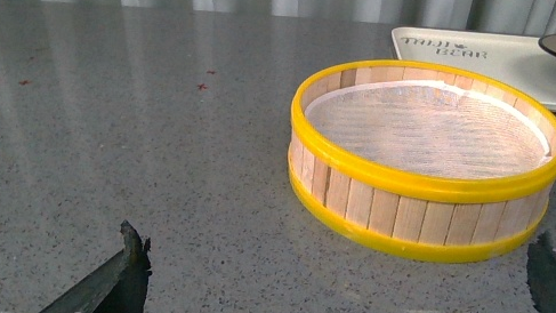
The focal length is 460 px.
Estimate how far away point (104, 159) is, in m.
0.404
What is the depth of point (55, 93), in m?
0.516
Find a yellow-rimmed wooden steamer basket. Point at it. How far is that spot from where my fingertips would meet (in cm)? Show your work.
Where the fingertips would meet: pixel (332, 259), depth ≈ 10.2 cm
Yellow-rimmed wooden steamer basket: pixel (469, 202), depth ≈ 28.6 cm
Ahead = object depth − fingertip depth = 28.6 − 10.2 = 18.4 cm
Right of the fingertips ≈ 10.3 cm
Down from the fingertips ≈ 0.3 cm
Total distance = √(ahead² + right² + down²) = √(18.4² + 10.3² + 0.3²) = 21.1 cm
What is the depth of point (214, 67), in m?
0.606
